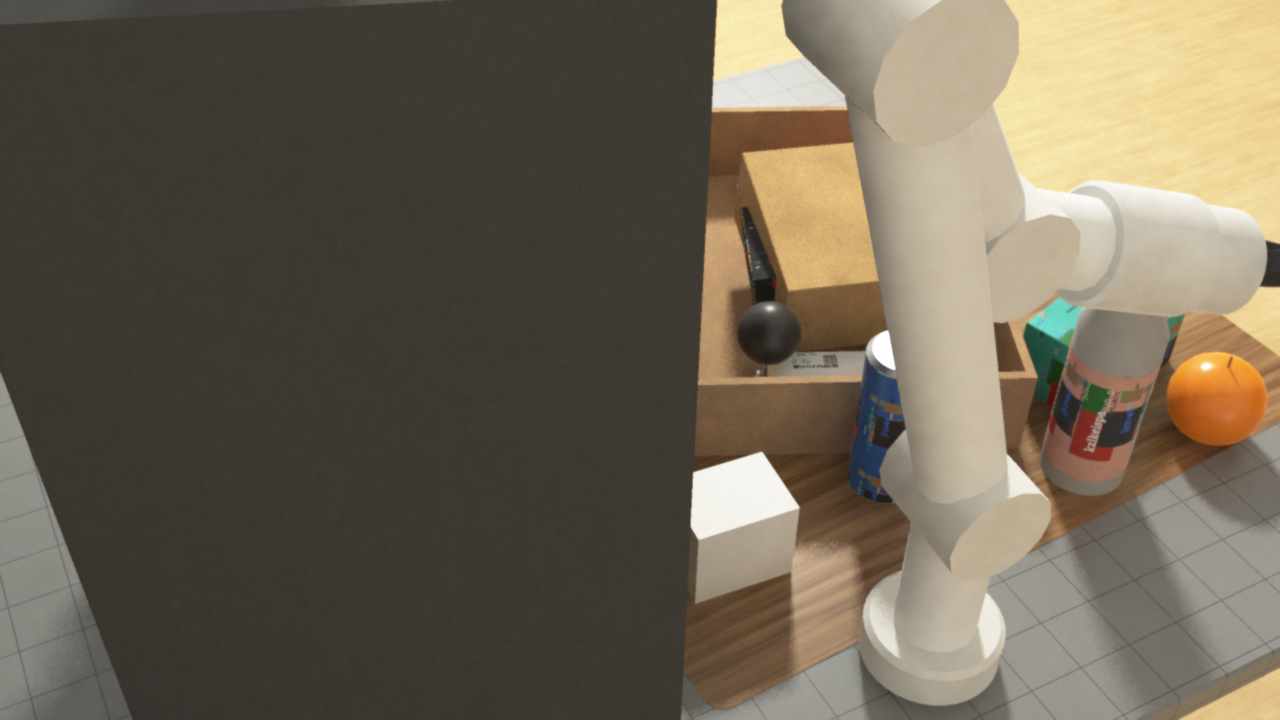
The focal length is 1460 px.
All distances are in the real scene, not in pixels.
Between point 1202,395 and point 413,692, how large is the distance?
0.651m

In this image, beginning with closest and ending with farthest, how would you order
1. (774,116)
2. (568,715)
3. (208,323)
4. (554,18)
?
(554,18) < (208,323) < (568,715) < (774,116)

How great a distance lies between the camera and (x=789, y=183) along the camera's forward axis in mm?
1207

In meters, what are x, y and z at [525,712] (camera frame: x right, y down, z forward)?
(-0.065, 0.199, 0.824)

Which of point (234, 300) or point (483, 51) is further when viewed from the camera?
point (234, 300)

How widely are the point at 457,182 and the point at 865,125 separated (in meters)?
0.190

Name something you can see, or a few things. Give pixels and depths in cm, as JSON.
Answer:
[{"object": "block", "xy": [739, 527], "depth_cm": 98.9}, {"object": "ball", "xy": [769, 333], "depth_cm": 110.4}]

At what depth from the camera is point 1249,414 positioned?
43.52 inches

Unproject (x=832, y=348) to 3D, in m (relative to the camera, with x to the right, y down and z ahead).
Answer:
(0.161, -0.010, 1.224)

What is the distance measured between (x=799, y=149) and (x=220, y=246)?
72.7cm

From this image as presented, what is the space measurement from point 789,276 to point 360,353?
56.3cm

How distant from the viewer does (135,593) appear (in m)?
0.715

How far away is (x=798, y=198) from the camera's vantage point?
1196 millimetres

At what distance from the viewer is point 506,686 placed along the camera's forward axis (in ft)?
2.643

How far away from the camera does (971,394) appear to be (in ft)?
2.567

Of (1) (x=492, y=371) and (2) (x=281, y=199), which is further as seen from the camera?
(1) (x=492, y=371)

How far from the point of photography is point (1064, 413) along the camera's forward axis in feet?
3.530

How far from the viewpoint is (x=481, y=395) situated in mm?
659
